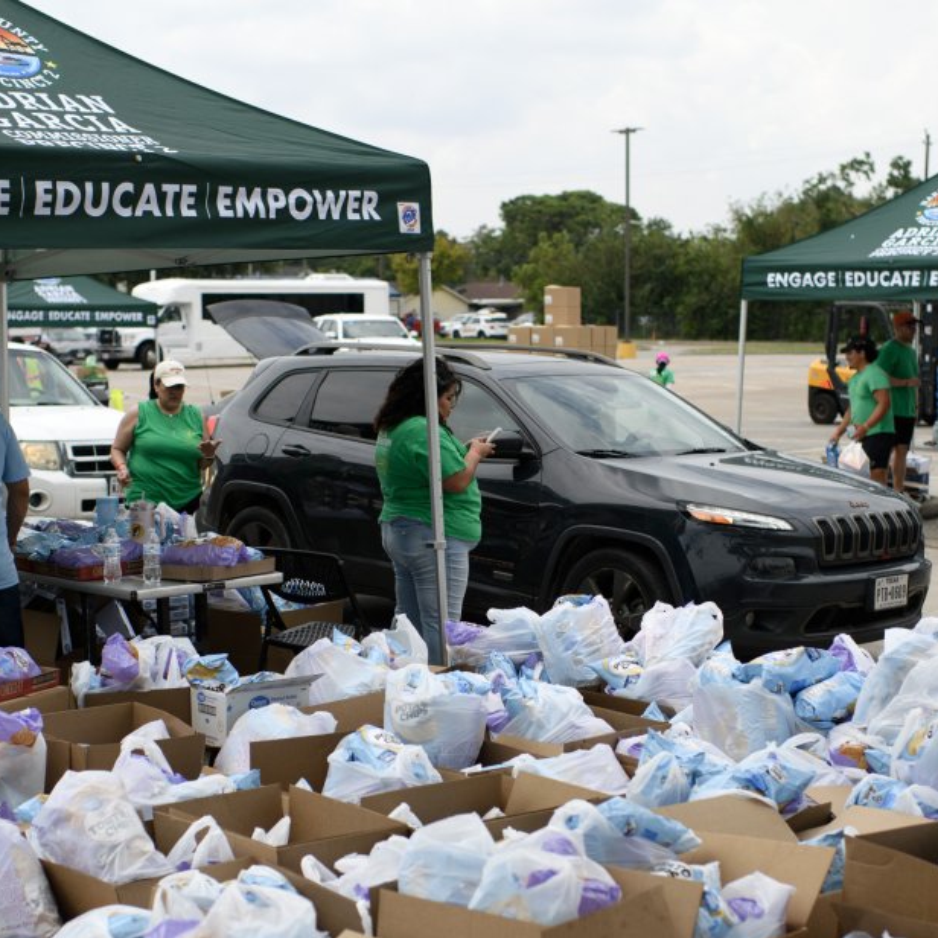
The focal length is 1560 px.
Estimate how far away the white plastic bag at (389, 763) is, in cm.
463.3
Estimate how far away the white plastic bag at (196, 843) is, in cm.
396.9
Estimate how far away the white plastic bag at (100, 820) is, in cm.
397.7
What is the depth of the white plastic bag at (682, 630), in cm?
638.3
